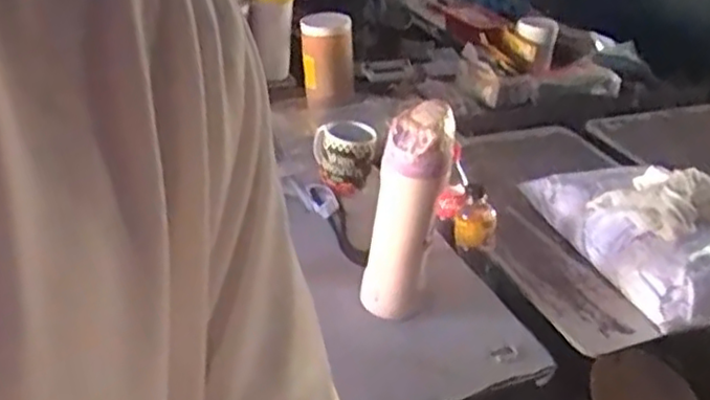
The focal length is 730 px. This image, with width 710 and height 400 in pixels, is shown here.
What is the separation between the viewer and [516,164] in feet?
4.126

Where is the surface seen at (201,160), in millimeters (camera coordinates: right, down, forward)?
(-51, -13, 240)

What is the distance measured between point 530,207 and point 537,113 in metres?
0.437

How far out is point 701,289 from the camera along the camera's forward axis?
2.953 ft

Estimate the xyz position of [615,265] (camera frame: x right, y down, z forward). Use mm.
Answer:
(360, 90, 1002)

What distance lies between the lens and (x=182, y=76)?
0.235 metres

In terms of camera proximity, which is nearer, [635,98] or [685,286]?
[685,286]

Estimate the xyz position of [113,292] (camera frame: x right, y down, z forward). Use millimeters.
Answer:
(-74, 28, 221)

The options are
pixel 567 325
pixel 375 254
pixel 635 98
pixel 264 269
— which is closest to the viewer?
pixel 264 269

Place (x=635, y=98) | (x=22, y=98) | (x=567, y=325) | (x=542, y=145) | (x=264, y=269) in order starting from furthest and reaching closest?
(x=635, y=98) > (x=542, y=145) > (x=567, y=325) > (x=264, y=269) > (x=22, y=98)

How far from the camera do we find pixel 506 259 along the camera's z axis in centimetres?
106.8

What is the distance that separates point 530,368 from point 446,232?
262mm

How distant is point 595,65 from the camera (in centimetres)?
149.3

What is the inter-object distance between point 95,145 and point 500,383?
710 mm

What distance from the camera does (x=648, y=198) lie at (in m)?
1.020

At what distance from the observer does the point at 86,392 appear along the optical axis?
0.213m

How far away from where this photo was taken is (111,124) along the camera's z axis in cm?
22.1

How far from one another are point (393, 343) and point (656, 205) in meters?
0.421

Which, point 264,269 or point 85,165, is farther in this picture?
point 264,269

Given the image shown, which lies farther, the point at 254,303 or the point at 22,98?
the point at 254,303

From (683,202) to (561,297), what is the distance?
20.3cm

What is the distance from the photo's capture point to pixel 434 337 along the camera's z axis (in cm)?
89.5

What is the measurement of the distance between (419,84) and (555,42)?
29.1 cm
